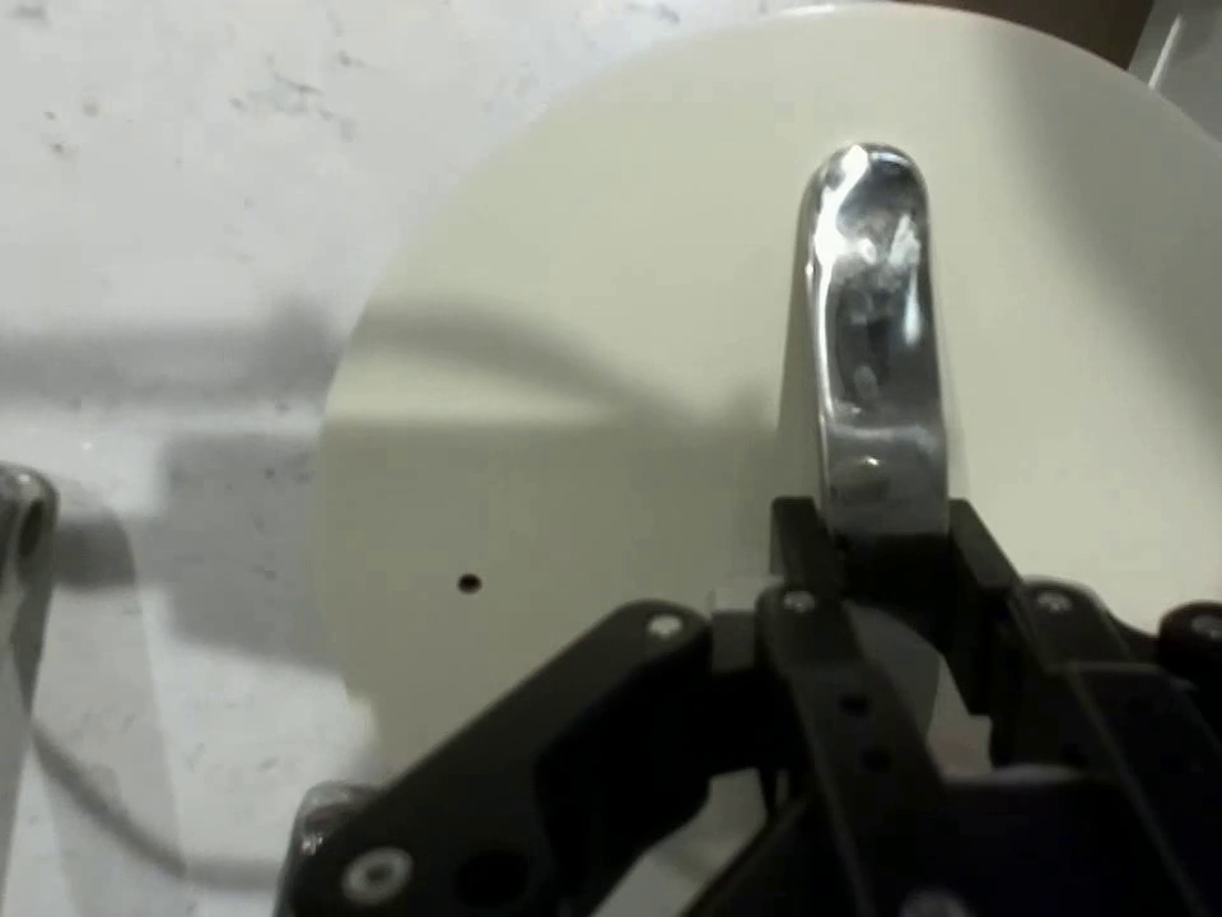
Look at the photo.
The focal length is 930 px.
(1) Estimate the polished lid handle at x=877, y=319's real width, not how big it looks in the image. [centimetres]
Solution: I'd put it at 2.0 centimetres.
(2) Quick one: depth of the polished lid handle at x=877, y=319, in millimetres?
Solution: About 153 millimetres from the camera.
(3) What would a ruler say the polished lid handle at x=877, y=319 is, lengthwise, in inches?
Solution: It measures roughly 2.5 inches.
